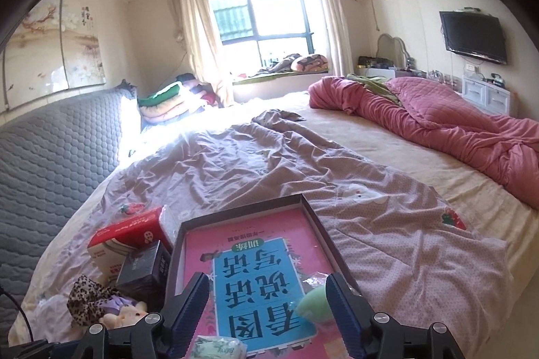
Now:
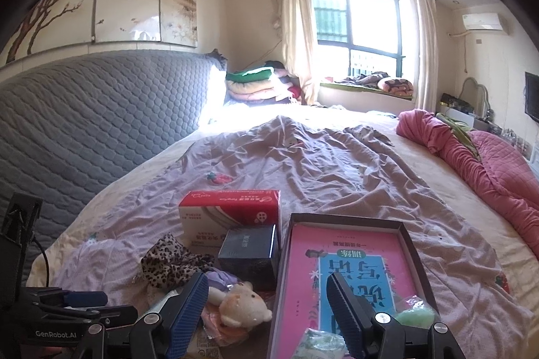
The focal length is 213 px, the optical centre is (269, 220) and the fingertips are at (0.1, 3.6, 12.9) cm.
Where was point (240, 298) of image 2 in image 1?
[125, 318]
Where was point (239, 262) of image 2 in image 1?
[132, 285]
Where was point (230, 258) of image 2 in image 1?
[124, 283]
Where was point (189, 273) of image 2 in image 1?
[101, 306]
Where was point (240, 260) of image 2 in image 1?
[131, 283]
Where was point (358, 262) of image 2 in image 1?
[255, 251]
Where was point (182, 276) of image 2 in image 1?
[97, 310]
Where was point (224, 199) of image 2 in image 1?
[118, 230]
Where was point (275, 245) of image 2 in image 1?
[160, 260]
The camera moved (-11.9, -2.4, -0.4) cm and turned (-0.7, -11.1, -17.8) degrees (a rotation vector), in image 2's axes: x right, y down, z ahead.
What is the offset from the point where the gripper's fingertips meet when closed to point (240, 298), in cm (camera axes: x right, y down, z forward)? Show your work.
Same point in image 1: (125, 318)
Lens distortion: too large to triangulate
Depth ~ 21.3 cm
Right of the camera ~ -3.1 cm
Down from the camera ~ 8.2 cm
From the fingertips = (right, down, depth) - fingertips = (-3.1, 8.2, 21.3) - (0.1, 3.6, 12.9) = (-3.2, 4.6, 8.4) cm
Between the fingers? no
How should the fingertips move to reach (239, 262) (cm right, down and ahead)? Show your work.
Same point in image 1: (132, 285)
Lens distortion: too large to triangulate
Depth ~ 27.6 cm
Right of the camera ~ -3.9 cm
Down from the camera ~ 5.6 cm
From the fingertips = (right, down, depth) - fingertips = (-3.9, 5.6, 27.6) - (0.1, 3.6, 12.9) = (-4.0, 2.0, 14.7) cm
Between the fingers? no
